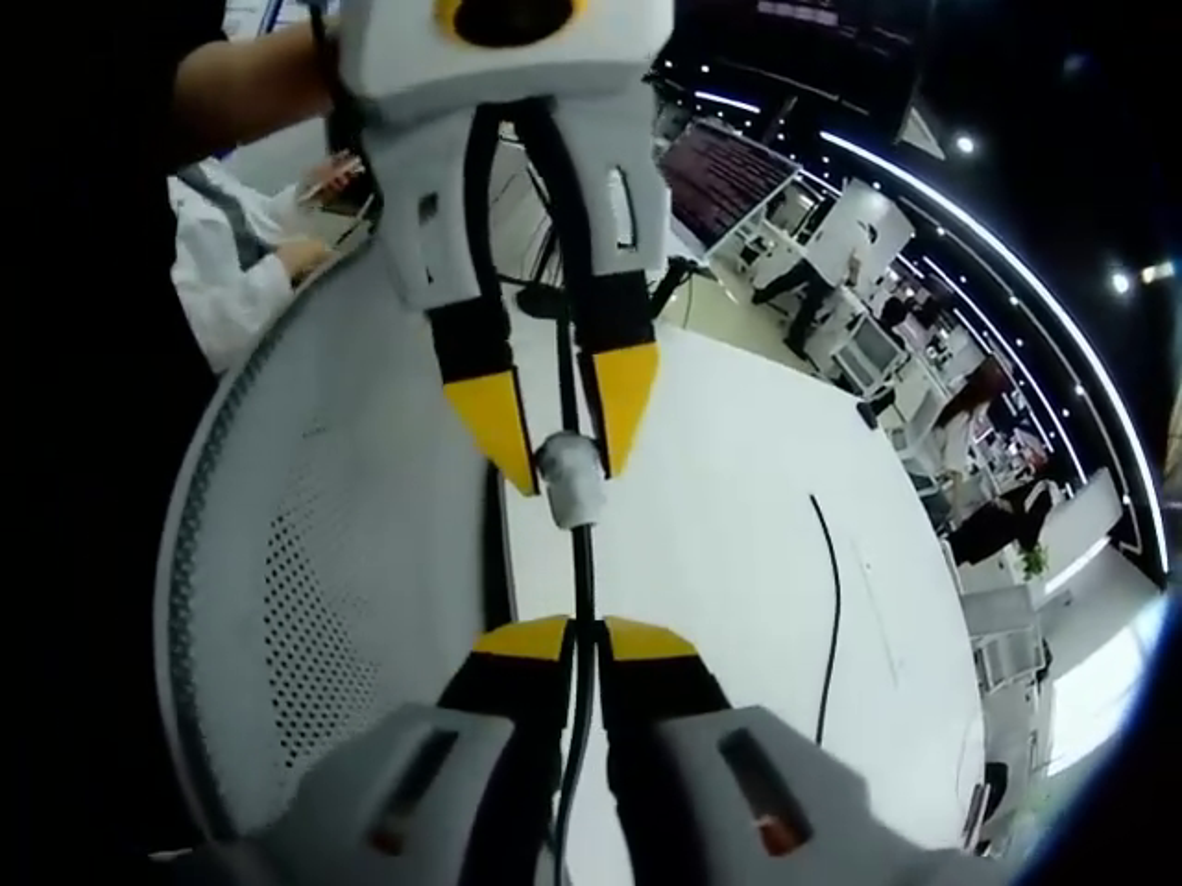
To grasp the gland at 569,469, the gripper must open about 1.9 cm.
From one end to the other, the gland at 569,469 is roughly 3.1 cm.
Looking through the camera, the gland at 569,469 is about 12.0 cm away.
